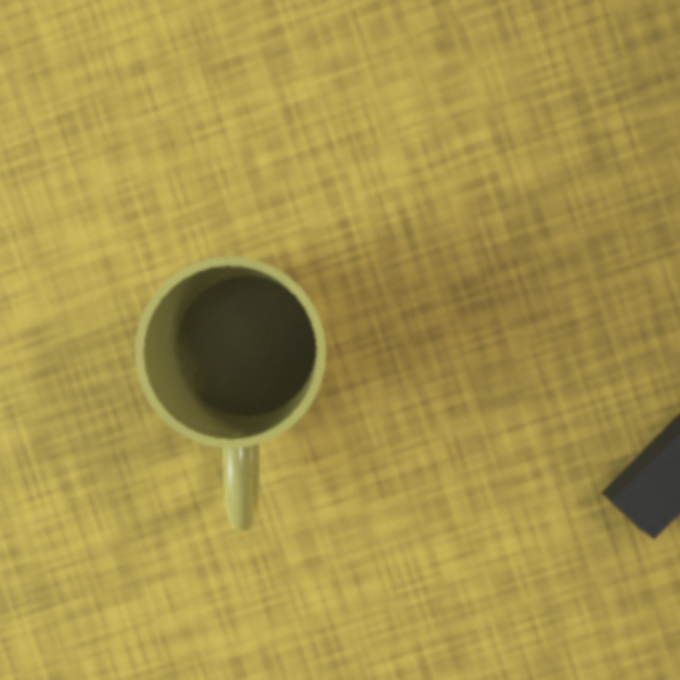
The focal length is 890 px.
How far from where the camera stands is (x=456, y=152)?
38.4cm

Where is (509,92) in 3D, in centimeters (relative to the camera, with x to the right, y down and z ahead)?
(7.1, -10.4, 38.4)

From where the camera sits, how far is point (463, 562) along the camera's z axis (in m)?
0.389

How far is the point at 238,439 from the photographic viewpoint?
305 millimetres

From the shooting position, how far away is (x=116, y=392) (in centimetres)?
38.3

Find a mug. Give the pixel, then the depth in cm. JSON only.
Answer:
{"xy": [231, 364], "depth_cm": 38.0}

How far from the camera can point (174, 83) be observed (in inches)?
14.98

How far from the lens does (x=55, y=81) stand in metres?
0.379

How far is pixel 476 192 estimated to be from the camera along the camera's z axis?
1.263 ft

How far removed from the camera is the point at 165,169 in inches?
15.00

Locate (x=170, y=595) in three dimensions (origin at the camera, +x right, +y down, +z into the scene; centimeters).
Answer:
(-7.4, 11.2, 38.5)
